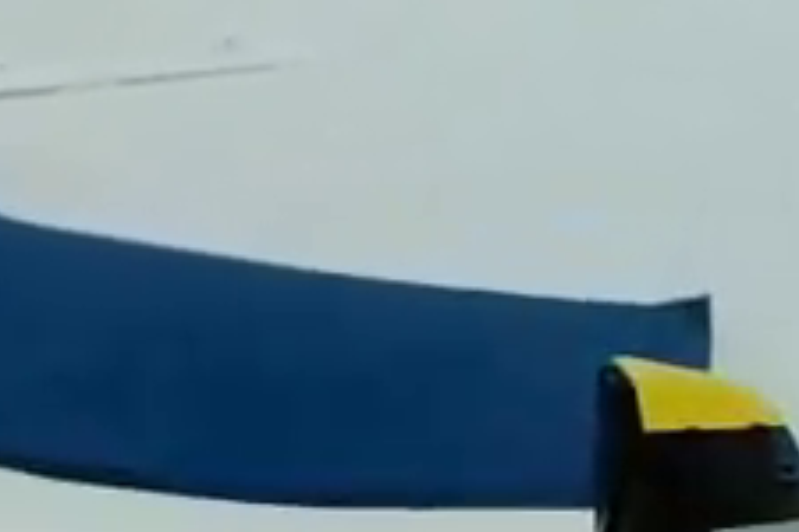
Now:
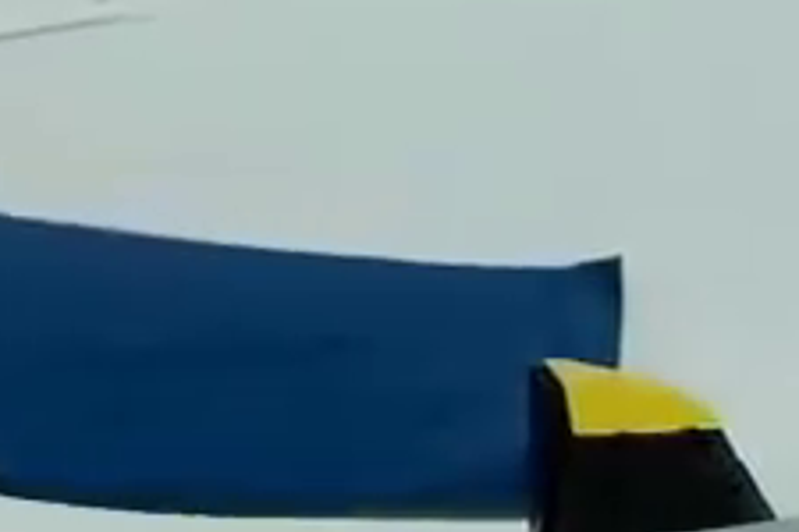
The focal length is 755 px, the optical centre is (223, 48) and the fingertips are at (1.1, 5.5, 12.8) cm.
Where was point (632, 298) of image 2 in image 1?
[719, 334]
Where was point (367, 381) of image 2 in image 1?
[482, 396]
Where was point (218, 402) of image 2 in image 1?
[346, 413]
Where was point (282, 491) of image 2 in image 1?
[401, 488]
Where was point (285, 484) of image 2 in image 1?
[404, 482]
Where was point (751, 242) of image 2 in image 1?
out of view
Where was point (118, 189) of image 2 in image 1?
[248, 223]
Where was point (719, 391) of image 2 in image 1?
[782, 393]
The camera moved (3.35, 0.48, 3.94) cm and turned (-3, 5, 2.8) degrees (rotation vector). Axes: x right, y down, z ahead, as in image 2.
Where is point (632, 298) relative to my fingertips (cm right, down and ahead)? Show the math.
In image 1: (719, 334)
Lens distortion: too large to triangulate
Depth ~ 20.3 cm
Right of the camera ~ 12.9 cm
Down from the camera ~ 7.9 cm
Offset = (right, down, depth) - fingertips = (12.9, 7.9, 20.3) - (1.1, 5.5, 12.8) = (11.8, 2.4, 7.5) cm
Would the fingertips close on that exact spot? no
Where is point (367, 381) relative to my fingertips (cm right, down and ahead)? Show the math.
In image 1: (482, 396)
Lens distortion: too large to triangulate
Depth ~ 20.6 cm
Right of the camera ~ 4.3 cm
Down from the camera ~ 9.9 cm
Offset = (right, down, depth) - fingertips = (4.3, 9.9, 20.6) - (1.1, 5.5, 12.8) = (3.2, 4.4, 7.8) cm
Would the fingertips close on that exact spot? no
